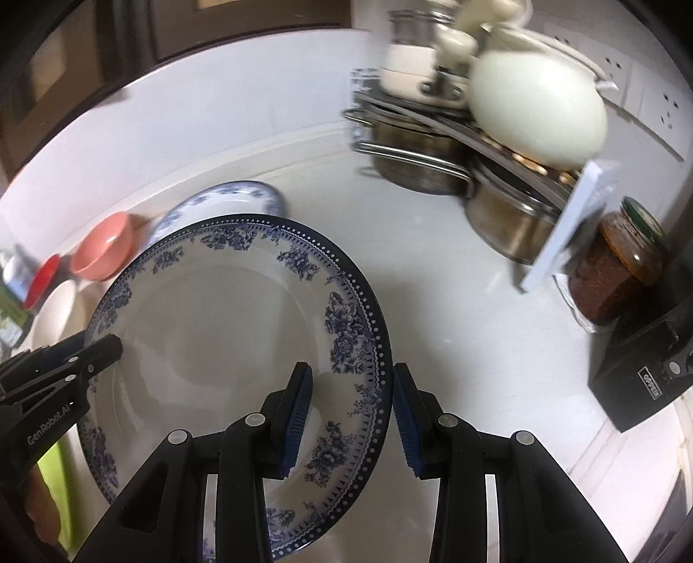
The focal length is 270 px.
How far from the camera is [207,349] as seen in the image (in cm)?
14.7

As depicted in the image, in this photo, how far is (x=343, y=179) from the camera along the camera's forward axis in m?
0.363

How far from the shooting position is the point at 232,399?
132mm

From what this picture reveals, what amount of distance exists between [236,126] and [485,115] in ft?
1.130

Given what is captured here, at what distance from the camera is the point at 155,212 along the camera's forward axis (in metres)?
0.340

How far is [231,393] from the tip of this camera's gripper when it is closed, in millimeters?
71

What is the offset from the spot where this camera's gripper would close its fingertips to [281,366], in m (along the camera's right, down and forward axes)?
(-0.037, 0.001, 0.006)

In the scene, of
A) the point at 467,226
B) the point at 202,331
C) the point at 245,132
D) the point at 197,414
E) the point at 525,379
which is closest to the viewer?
the point at 197,414

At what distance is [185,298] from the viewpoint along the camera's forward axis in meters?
0.157

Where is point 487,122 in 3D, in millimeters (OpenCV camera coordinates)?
(126, -160, 182)

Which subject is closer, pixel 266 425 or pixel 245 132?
pixel 266 425

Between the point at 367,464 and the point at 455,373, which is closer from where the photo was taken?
the point at 367,464

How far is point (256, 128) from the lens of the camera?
34.1cm

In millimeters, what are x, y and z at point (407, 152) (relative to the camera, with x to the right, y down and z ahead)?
(70, -174, 284)

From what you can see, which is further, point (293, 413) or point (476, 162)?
point (476, 162)

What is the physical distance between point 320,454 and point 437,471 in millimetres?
52

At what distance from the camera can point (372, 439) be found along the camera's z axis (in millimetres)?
93

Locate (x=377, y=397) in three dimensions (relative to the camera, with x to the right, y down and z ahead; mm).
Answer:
(11, 41, 102)

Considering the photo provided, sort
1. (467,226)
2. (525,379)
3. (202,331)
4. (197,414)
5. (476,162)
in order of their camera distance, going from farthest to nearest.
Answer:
(467,226) > (476,162) > (525,379) > (202,331) > (197,414)

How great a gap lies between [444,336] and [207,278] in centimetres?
19.3

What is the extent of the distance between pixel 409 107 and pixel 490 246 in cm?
19.0

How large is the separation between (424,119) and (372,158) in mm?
176

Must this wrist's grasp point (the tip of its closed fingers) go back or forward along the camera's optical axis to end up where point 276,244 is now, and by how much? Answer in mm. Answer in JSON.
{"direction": "forward", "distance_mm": 24}

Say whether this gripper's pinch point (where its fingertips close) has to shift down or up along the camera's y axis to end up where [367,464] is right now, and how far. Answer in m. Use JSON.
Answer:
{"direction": "down", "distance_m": 0.028}

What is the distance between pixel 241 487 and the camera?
48mm

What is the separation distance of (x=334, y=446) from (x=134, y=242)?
1.403 ft

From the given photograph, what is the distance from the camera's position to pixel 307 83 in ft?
1.027
